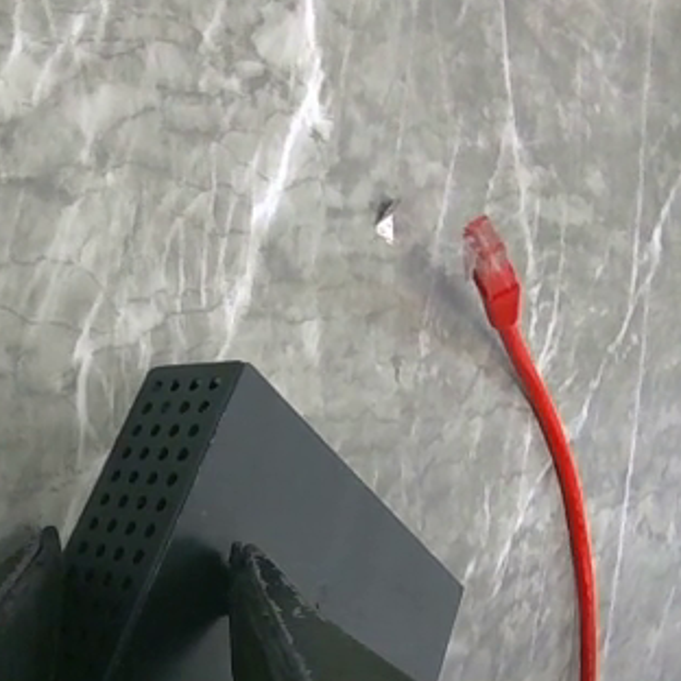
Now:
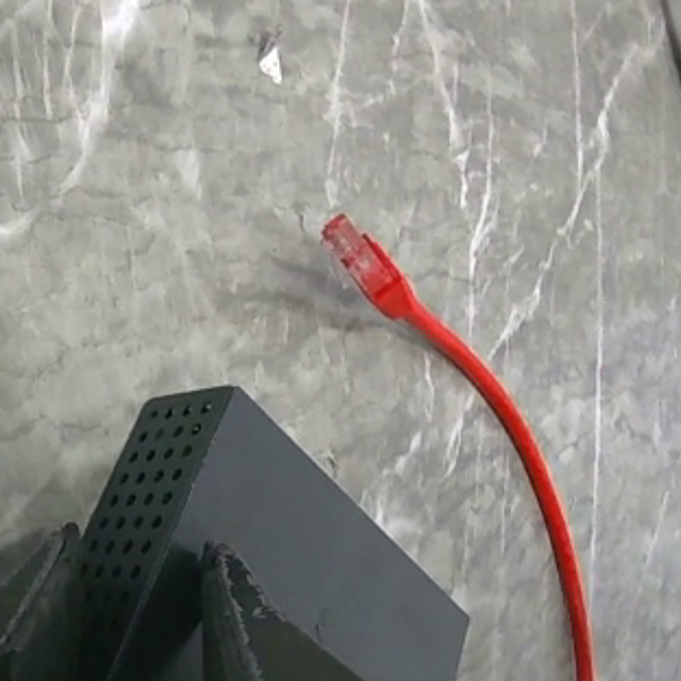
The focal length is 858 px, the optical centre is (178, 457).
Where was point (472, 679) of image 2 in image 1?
out of view
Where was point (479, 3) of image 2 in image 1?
[563, 135]
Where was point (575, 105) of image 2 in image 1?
[635, 223]
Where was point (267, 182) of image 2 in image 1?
[372, 340]
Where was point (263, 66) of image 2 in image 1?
[378, 229]
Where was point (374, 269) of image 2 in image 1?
moved
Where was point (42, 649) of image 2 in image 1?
on the gripper
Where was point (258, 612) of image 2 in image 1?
on the gripper
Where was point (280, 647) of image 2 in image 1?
on the gripper
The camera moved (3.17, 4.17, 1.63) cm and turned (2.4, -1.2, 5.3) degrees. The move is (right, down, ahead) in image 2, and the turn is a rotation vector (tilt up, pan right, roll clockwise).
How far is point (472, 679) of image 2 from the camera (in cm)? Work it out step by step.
Same point in image 1: out of view, so can't triangulate
Depth by eye ≈ 26.1 cm
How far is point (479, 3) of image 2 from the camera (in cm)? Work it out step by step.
Same point in image 1: (563, 135)
Lens distortion: small
Corrected for the turn = (563, 135) rotated by (-2.4, 1.2, -5.3) degrees = (549, 138)
Disparity in y = 138 − 3 = 135 px
Pixels from centre = 138 − 457 = -319 px
Depth = (focal length × move down − pixels from centre × move ahead) ÷ disparity = (858 × 4.17 − (-319) × 1.63) ÷ 135 = (3577.86 − (-519.97)) ÷ 135 = 4097.83 ÷ 135 = 30.4 cm
